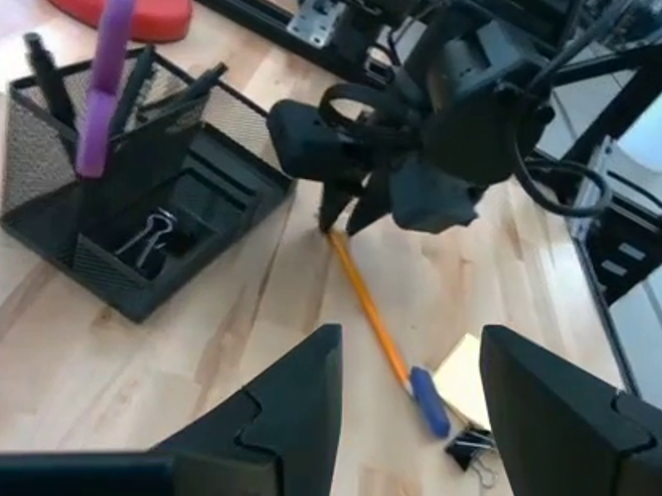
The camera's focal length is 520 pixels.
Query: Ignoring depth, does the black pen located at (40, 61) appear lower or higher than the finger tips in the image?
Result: higher
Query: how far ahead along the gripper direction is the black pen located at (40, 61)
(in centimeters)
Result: 15.6 cm
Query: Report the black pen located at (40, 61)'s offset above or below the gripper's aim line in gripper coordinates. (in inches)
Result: up 2.4 in
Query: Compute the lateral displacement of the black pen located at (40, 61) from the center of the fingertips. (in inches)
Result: left 6.3 in
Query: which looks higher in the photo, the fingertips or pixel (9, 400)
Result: the fingertips
